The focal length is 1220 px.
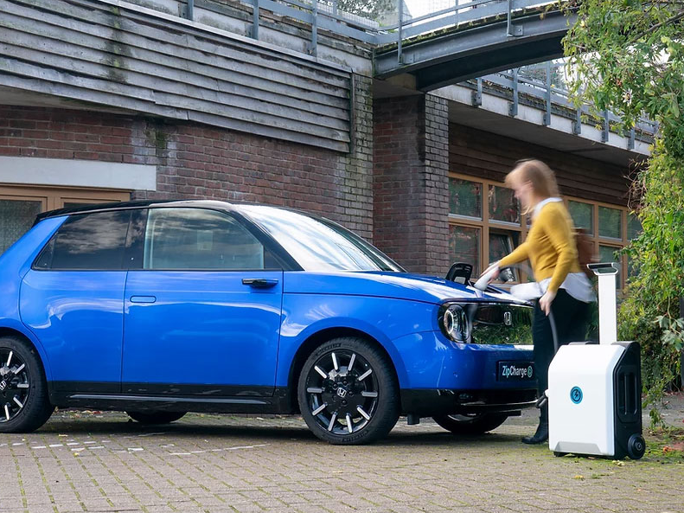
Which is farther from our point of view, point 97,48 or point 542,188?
point 97,48

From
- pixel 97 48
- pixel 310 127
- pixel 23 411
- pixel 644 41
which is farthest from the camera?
pixel 310 127

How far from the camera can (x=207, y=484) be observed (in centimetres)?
616

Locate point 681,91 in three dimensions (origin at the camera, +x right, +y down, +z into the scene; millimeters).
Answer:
(2080, -1011, 7435)

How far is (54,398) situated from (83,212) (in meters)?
1.47

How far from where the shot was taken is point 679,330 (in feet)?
27.3

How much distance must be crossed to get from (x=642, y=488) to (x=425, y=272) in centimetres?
1079

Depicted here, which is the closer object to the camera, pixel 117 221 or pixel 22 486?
pixel 22 486

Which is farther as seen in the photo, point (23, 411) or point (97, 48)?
point (97, 48)

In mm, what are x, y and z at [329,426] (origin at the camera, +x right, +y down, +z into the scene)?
(-85, 1123, 8036)

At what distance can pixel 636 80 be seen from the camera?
24.5ft

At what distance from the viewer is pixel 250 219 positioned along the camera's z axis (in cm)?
867

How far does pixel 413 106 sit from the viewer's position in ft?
54.5

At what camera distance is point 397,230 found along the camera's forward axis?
16.7m

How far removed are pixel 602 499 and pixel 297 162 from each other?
9.82 metres

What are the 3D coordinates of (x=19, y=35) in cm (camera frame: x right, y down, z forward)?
(-304, -208, 1159)

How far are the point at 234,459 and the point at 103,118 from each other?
255 inches

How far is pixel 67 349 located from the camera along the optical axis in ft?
29.4

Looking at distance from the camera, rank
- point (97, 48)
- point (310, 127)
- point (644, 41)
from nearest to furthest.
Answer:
1. point (644, 41)
2. point (97, 48)
3. point (310, 127)

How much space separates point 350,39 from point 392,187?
2.22 m

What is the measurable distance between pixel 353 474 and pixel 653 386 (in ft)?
12.0

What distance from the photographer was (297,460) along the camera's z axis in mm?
7203

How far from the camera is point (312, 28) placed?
1498 centimetres
